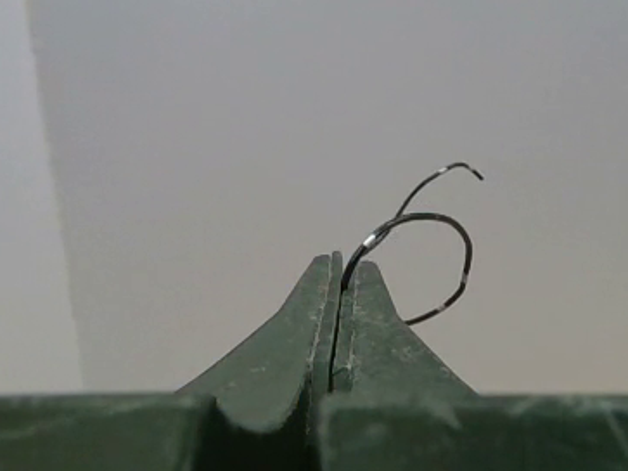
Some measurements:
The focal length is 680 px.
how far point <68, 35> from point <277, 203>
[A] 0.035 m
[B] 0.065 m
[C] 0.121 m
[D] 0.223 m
D
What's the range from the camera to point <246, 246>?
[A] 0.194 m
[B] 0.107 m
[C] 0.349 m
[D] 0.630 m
D
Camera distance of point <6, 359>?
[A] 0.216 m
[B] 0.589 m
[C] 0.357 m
B
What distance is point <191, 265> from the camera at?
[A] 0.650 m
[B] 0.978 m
A
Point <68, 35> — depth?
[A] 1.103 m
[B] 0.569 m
B
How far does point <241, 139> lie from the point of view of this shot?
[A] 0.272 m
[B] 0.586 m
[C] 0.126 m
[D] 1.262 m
B
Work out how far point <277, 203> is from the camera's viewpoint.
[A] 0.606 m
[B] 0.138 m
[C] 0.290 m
A
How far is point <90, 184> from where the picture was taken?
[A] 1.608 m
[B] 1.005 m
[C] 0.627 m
C
